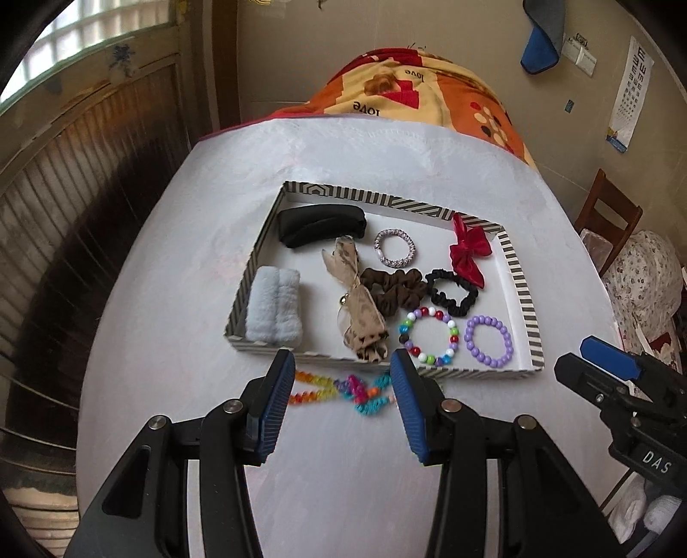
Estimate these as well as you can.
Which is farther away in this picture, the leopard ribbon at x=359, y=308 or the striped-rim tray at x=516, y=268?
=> The striped-rim tray.
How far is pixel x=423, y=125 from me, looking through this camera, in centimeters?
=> 40 cm.
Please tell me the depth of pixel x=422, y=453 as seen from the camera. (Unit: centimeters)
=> 6 cm.
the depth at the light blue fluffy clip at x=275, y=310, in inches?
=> 9 in.
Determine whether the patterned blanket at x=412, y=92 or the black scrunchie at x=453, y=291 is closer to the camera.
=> The black scrunchie.
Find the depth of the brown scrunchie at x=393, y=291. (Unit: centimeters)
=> 27 cm.
